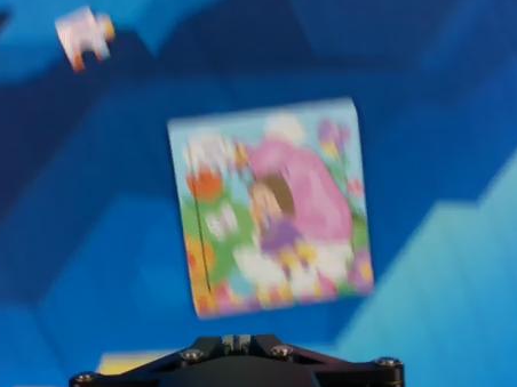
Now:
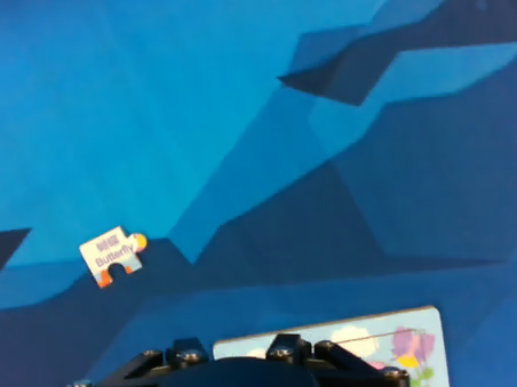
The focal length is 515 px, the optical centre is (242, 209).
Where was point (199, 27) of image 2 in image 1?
out of view
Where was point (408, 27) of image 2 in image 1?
out of view
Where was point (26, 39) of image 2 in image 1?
out of view
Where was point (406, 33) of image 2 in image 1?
out of view
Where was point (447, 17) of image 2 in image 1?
out of view
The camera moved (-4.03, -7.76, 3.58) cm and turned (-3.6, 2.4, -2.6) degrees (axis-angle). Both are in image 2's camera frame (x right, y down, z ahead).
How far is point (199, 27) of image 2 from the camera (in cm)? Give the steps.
Same point in image 1: out of view, so can't triangulate
Estimated depth ≈ 31.8 cm
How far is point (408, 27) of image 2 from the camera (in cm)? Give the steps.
Same point in image 1: out of view, so can't triangulate
Estimated depth ≈ 33.4 cm
